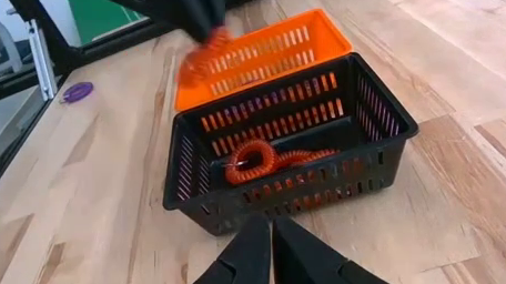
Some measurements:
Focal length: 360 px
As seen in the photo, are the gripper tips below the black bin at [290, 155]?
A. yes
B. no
A
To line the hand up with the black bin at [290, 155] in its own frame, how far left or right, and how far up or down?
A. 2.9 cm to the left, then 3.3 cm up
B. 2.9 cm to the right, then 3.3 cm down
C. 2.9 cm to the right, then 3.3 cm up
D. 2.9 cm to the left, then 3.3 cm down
B
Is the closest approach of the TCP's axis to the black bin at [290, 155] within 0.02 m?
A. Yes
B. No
B
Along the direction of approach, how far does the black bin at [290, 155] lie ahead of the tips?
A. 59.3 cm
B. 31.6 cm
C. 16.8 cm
C
